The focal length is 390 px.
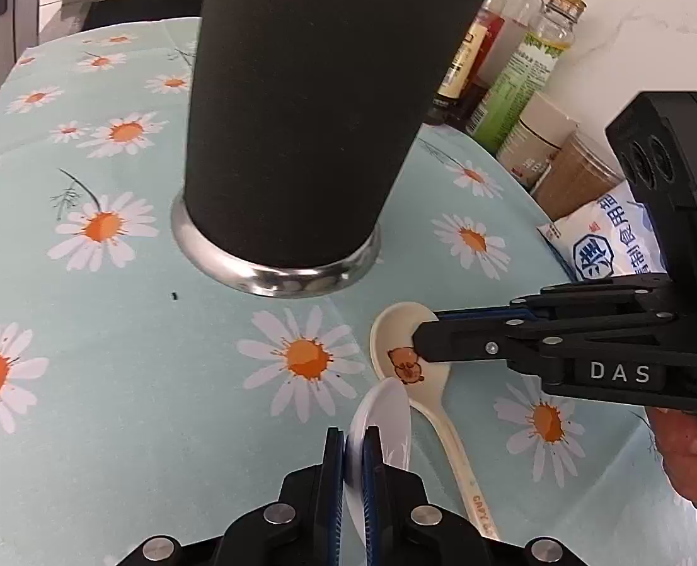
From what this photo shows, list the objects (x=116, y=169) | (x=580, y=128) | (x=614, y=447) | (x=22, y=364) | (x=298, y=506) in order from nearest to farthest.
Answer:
(x=298, y=506) < (x=22, y=364) < (x=614, y=447) < (x=116, y=169) < (x=580, y=128)

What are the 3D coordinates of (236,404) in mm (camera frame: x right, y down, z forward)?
(-44, 46, 142)

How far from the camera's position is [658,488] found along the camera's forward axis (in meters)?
0.171

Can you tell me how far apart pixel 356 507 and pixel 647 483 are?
21.0 cm

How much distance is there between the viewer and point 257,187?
0.149 metres

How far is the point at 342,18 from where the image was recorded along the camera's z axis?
3.85 inches

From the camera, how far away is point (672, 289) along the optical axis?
0.123 metres

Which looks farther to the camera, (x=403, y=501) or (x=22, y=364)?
(x=22, y=364)

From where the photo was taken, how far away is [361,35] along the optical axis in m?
0.103

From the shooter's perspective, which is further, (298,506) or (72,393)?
(72,393)

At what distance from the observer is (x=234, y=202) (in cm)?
15.7

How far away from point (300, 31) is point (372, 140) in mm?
52

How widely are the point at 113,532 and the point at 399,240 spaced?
21.0 cm

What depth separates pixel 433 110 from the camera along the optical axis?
14.57 inches

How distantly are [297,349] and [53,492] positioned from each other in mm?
120

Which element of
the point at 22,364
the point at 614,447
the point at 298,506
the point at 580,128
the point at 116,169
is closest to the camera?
the point at 298,506

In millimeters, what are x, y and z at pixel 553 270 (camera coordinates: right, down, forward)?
(159, -14, 275)

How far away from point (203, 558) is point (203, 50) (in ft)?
0.531

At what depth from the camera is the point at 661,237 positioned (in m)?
0.126

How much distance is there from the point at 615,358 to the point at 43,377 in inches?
8.24

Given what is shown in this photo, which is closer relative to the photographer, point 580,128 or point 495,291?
point 495,291

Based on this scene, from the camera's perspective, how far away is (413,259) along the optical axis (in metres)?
0.227

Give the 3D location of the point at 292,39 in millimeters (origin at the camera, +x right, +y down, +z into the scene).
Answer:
(-18, -77, 104)
